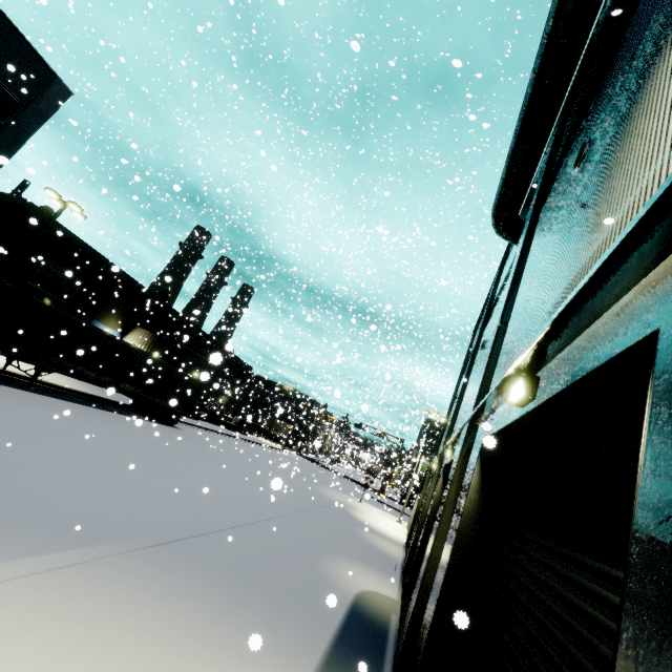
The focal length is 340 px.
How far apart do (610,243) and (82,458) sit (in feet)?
45.0

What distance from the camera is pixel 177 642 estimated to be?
4566mm

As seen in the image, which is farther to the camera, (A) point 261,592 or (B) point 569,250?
(A) point 261,592

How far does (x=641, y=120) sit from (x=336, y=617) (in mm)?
9576

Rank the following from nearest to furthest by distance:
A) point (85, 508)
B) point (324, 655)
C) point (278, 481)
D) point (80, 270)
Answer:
point (278, 481) < point (324, 655) < point (85, 508) < point (80, 270)

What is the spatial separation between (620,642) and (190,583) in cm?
684

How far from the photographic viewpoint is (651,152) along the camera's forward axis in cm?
272

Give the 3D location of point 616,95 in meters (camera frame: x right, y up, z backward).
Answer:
(3.91, 3.35, -4.67)

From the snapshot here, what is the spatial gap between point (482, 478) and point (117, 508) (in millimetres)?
8495

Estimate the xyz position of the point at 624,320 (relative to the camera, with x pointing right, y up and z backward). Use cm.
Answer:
(190, 10, -222)

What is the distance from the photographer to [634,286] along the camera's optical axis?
2.22 metres

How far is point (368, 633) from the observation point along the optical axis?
23.6ft

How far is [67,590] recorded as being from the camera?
4.57 m

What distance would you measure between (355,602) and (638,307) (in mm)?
9561

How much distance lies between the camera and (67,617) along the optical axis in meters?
4.15

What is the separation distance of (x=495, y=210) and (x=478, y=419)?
9.26 meters

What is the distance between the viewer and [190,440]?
23.4m

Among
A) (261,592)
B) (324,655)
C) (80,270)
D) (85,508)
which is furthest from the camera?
(80,270)

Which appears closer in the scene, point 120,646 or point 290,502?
point 120,646

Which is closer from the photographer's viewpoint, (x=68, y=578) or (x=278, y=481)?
(x=278, y=481)

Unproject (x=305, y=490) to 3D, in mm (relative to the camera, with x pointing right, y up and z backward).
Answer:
(-2259, -11293, -24500)

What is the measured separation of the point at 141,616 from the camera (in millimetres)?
4703

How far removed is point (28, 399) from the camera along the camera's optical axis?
14.6 metres
